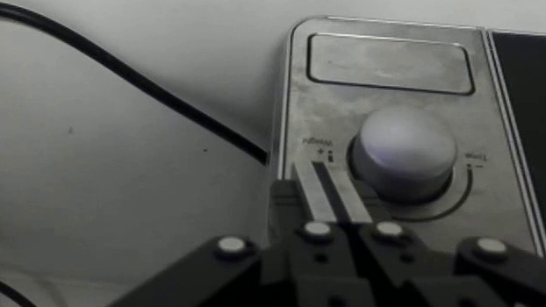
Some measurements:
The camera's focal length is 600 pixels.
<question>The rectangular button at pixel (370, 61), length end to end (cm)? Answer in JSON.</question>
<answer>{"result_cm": 6.0}</answer>
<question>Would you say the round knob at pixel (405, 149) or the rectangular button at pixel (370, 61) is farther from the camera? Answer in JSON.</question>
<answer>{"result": "rectangular button"}</answer>
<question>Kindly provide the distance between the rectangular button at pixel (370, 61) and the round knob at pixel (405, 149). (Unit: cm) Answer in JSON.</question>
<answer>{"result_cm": 5.3}</answer>
